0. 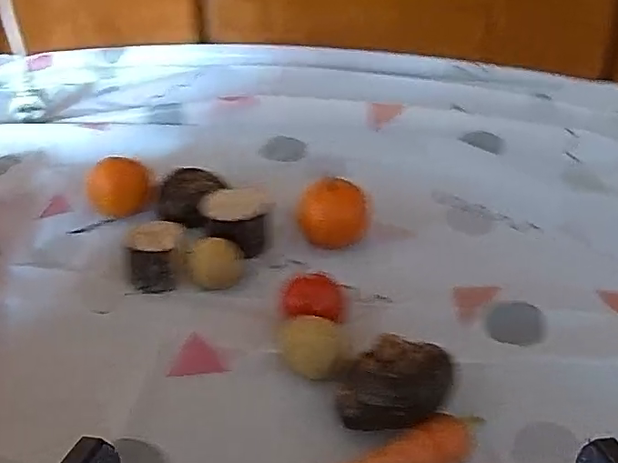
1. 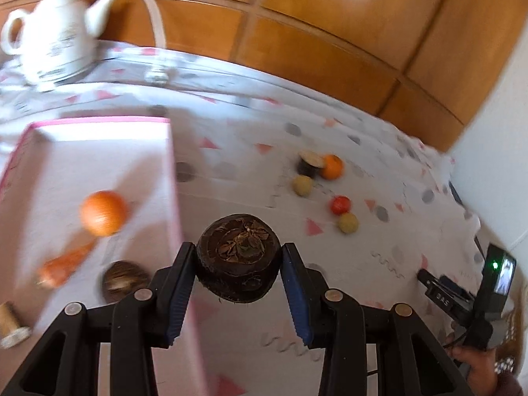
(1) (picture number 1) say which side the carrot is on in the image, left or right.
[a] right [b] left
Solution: b
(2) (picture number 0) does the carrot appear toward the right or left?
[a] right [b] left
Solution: a
